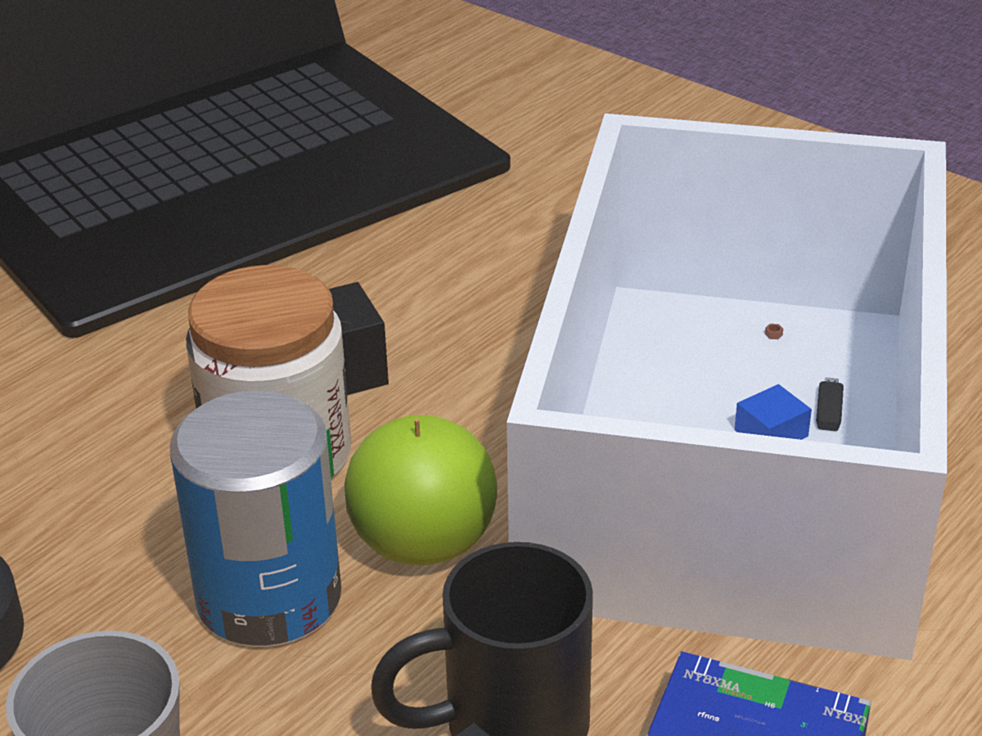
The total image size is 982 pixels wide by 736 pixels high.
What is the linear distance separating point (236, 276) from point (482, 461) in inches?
6.80

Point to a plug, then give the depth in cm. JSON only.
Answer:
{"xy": [830, 404], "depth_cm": 98.4}

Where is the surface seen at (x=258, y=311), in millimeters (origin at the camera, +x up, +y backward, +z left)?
(30, -903, 122)

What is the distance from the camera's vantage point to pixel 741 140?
3.327ft

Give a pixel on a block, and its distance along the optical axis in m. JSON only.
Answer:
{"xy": [773, 415], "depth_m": 0.957}

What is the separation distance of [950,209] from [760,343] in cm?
21.3

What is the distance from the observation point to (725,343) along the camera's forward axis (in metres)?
1.044

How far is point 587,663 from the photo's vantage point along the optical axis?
0.773m

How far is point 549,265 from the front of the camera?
3.679 feet

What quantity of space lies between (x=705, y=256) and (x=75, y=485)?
1.323 feet

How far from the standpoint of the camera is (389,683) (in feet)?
2.498

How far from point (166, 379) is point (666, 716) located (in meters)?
0.402

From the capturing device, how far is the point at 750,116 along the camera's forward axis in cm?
127.4

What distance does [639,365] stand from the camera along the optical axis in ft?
3.376

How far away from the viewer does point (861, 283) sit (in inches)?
41.58

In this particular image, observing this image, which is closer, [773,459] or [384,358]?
[773,459]

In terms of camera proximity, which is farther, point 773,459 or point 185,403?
point 185,403

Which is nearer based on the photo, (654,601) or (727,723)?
(727,723)

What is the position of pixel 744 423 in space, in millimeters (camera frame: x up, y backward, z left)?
(-31, -967, -142)
